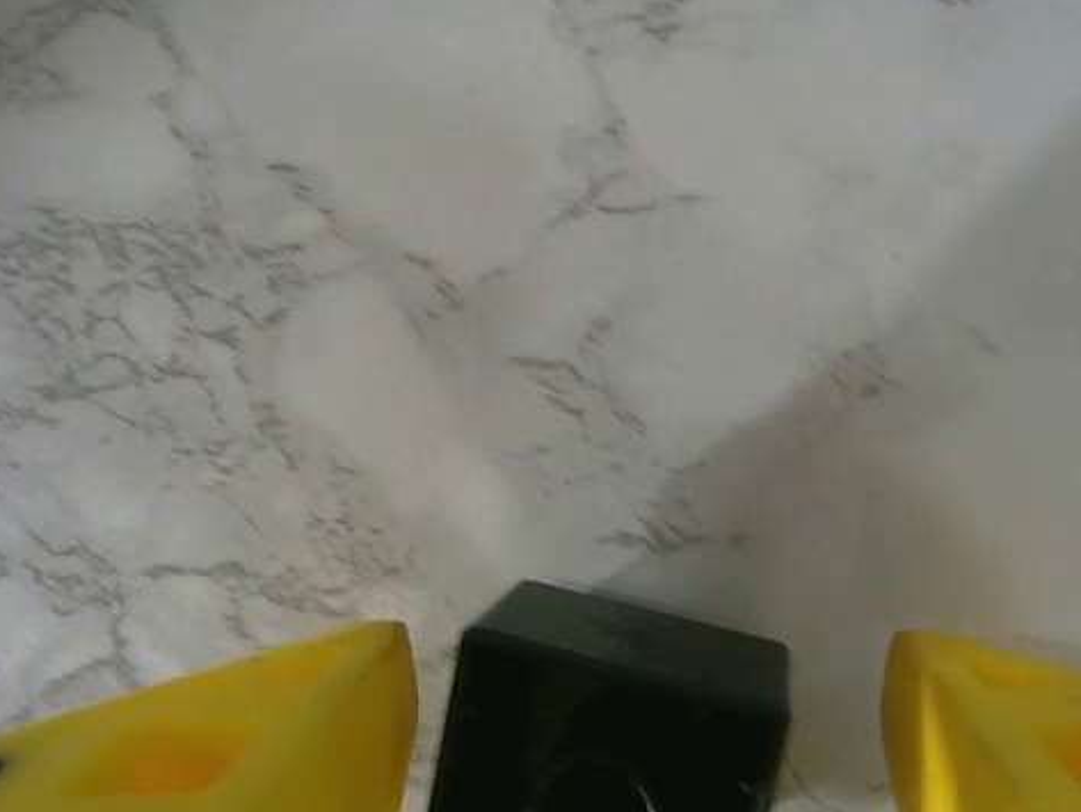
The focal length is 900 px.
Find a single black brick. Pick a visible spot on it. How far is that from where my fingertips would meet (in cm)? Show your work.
Where the fingertips would meet: at (652, 675), depth ≈ 9.3 cm
Single black brick: at (604, 719), depth ≈ 8.2 cm
Forward = object depth − fingertip depth = 8.2 − 9.3 = -1.1 cm
Right of the fingertips ≈ -0.4 cm
Down from the fingertips ≈ 0.0 cm
Distance = √(forward² + right² + down²) = √((-1.1)² + (-0.4)² + 0.0²) = 1.2 cm
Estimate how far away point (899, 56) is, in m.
0.103
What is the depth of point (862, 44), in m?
0.103
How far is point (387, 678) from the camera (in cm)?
7.9
